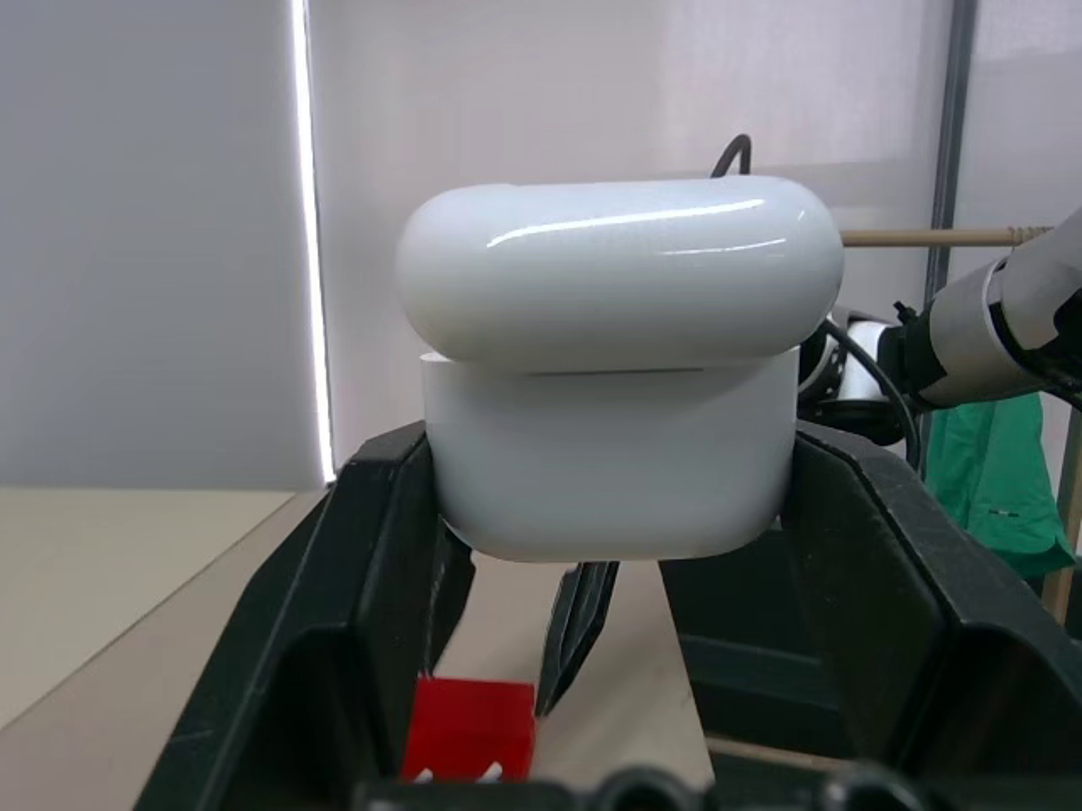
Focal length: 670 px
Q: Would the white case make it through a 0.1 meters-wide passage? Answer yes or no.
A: Yes
